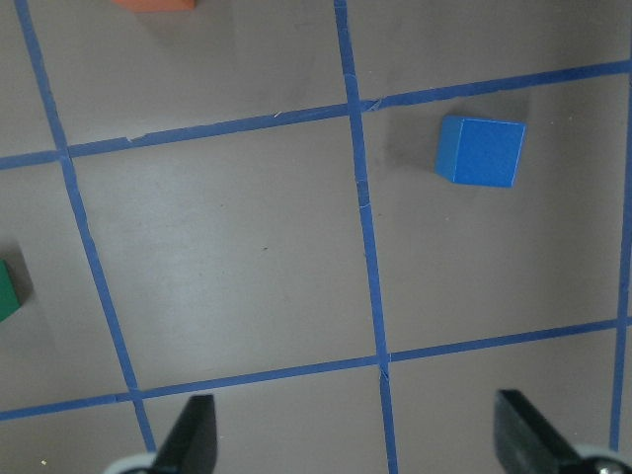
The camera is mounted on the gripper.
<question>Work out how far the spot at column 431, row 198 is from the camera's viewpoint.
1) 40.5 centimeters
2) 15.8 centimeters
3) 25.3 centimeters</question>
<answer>1) 40.5 centimeters</answer>
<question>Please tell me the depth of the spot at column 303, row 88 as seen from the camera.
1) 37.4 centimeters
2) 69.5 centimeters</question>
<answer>1) 37.4 centimeters</answer>
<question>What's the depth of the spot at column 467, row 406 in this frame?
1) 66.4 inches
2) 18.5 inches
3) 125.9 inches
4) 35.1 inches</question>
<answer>2) 18.5 inches</answer>
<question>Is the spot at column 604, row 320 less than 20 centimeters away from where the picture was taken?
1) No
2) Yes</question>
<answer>1) No</answer>
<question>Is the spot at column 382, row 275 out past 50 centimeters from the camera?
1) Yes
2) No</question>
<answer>2) No</answer>
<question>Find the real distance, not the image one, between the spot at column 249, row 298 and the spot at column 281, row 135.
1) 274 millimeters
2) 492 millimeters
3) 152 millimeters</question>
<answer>3) 152 millimeters</answer>
